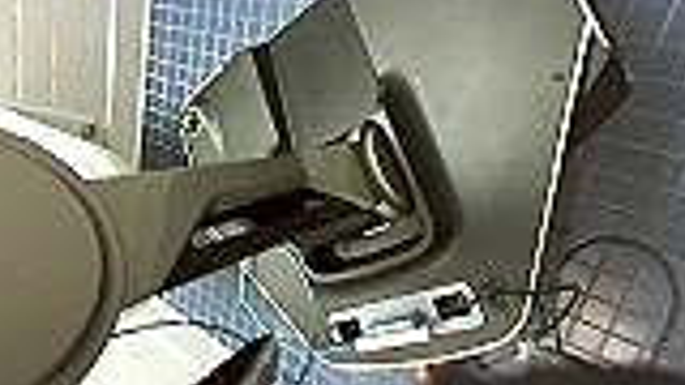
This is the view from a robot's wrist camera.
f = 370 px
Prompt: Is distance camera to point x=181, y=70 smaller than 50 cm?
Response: no

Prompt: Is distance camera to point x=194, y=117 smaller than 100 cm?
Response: yes

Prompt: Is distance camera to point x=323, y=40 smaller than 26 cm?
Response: no

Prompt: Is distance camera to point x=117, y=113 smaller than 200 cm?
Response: yes

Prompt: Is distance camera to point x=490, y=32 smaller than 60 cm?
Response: yes

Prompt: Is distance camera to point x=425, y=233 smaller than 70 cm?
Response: yes

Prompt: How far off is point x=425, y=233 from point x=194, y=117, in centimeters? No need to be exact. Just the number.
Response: 49

